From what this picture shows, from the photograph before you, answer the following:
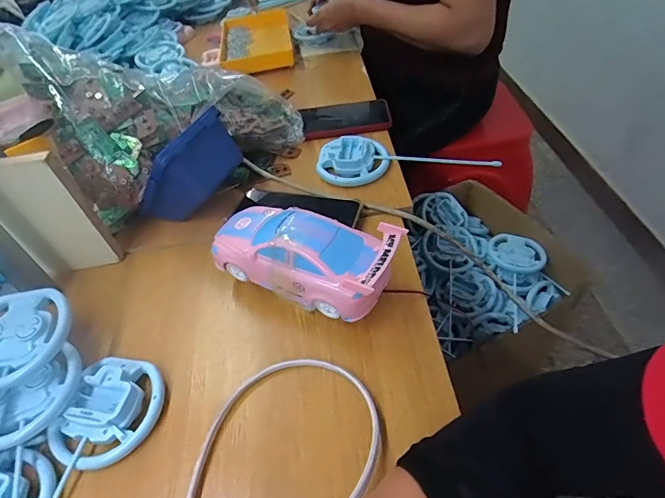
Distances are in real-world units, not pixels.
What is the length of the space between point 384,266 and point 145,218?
0.37m

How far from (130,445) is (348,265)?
9.92 inches

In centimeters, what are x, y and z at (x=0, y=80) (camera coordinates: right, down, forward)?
(-48.2, -24.6, 61.8)

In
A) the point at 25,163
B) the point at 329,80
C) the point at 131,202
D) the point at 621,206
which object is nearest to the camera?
the point at 25,163

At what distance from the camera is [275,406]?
1.287 ft

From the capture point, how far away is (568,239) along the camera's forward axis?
1.17 metres

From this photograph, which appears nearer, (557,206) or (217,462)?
(217,462)

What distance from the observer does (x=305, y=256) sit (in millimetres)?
403

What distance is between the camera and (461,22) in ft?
2.29

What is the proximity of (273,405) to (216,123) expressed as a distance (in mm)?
346

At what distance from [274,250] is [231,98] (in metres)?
0.39

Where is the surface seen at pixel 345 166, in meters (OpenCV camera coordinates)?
(0.018, -0.115, 0.597)

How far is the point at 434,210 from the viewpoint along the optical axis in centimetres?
82.4

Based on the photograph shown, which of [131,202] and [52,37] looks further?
[52,37]

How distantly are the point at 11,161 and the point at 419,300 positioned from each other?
0.44 meters

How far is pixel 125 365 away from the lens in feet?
1.38

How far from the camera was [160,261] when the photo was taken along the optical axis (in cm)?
54.6

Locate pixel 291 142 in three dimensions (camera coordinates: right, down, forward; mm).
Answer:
(-62, -164, 655)

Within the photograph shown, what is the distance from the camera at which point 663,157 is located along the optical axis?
95.6 centimetres

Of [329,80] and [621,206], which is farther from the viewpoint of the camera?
[621,206]

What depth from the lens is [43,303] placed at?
1.391ft

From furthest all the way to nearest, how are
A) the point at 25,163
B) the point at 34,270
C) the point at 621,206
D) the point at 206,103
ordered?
the point at 621,206 > the point at 206,103 > the point at 34,270 > the point at 25,163

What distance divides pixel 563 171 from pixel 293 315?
1118mm
